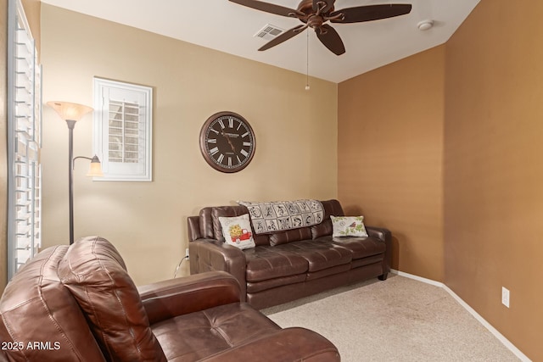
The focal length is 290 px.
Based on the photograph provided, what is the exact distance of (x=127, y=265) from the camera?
3.08m

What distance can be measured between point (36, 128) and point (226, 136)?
1957mm

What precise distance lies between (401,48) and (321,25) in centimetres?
180

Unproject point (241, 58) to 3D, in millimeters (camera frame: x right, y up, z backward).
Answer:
(-391, 1596, -3816)

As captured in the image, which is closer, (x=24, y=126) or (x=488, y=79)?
(x=24, y=126)

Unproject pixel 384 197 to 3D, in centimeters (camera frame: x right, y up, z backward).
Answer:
(158, -24, -411)

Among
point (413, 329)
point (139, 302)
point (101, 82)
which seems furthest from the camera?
point (101, 82)

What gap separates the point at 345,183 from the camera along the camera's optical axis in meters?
4.71

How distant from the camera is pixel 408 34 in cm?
323

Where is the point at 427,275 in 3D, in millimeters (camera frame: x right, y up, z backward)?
(1904, -1152, -3598)

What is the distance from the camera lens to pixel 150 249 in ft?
10.5

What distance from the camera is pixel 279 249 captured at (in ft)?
10.3

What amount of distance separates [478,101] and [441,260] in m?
1.84

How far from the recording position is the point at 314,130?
4559 mm

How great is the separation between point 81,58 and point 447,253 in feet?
14.3

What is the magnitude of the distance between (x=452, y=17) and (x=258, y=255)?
9.91 ft

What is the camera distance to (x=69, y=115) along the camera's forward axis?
245cm

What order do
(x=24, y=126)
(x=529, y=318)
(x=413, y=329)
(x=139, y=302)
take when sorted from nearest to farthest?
1. (x=139, y=302)
2. (x=24, y=126)
3. (x=529, y=318)
4. (x=413, y=329)

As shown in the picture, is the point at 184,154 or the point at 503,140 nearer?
the point at 503,140

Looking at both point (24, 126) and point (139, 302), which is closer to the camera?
point (139, 302)

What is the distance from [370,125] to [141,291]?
3.71 meters

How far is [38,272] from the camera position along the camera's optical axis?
0.91 m

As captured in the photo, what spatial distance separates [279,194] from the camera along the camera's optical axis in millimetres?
4191
